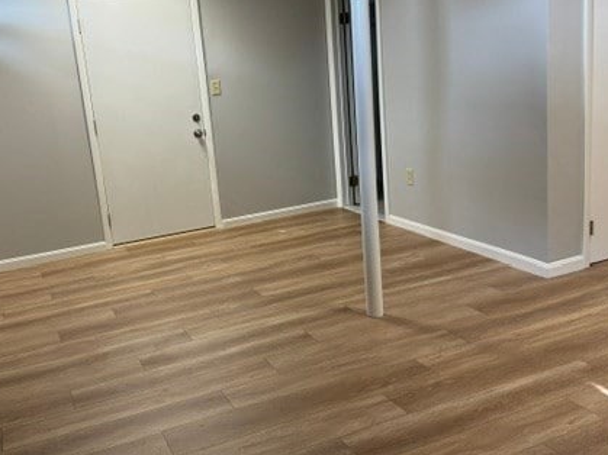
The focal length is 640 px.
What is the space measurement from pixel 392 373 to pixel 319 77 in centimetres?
353

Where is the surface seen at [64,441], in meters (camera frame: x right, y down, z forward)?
(-0.95, 0.85, 2.51)

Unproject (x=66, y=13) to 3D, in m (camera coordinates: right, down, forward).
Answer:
(-1.83, -1.64, 4.75)

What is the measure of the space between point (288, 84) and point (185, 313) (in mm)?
2673

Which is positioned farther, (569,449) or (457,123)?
(457,123)

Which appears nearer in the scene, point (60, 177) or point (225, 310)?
point (225, 310)

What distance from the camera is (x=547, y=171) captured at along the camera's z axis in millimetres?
3807

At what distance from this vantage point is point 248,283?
13.8 ft

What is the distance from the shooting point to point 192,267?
4618mm

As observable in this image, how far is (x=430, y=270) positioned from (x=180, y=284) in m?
1.64

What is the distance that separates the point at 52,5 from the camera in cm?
469

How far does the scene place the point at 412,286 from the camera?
156 inches

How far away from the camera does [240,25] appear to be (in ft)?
17.7

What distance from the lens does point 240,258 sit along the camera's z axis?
476 cm

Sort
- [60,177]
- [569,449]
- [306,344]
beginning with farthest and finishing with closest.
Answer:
[60,177]
[306,344]
[569,449]

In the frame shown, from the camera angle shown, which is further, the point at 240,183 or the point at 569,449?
the point at 240,183

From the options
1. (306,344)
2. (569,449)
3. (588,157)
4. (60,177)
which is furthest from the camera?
(60,177)

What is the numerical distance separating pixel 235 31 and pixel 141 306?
264cm

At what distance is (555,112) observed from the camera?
12.3ft

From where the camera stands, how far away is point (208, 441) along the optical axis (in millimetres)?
2472

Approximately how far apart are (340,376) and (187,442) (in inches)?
30.1

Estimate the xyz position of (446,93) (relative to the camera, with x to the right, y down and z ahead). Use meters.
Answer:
(0.96, -0.92, 4.43)

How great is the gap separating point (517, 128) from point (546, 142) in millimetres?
222
